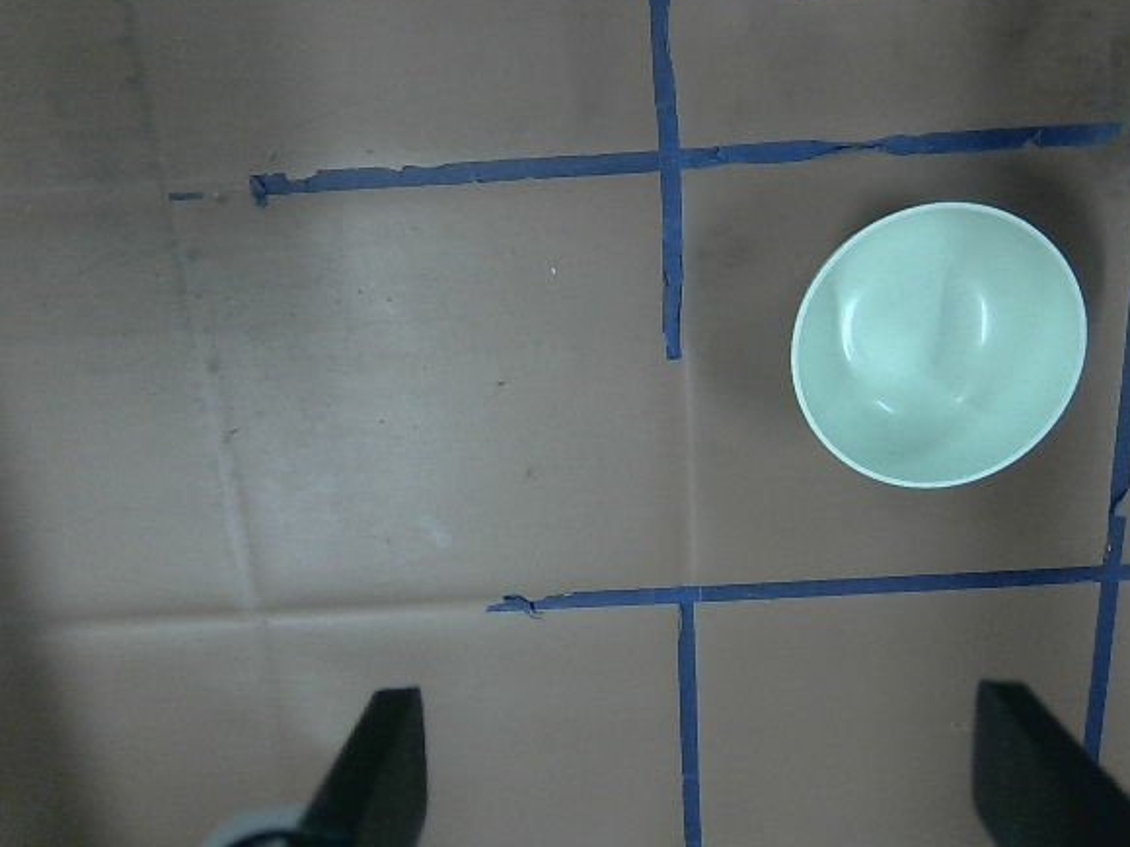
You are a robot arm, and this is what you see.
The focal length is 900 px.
Give the depth of the green bowl relative to the camera.
A. 90.9 cm
B. 23.9 cm
C. 46.6 cm
D. 177.3 cm
C
I'd like to know the width of the green bowl.
A. 20.7 cm
B. 13.5 cm
B
